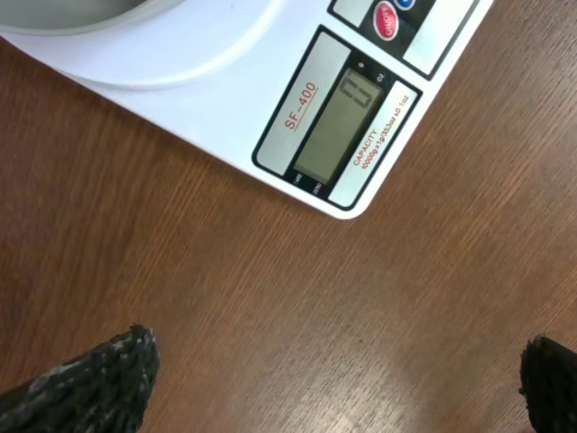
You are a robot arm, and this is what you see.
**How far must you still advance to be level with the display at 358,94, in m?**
0.115 m

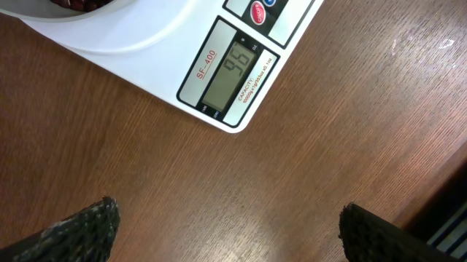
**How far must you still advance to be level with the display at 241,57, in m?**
0.114 m

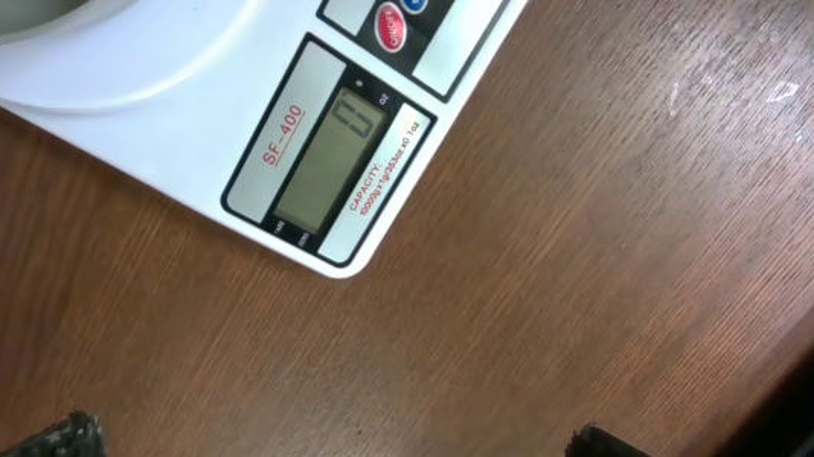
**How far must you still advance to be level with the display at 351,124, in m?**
0.114 m

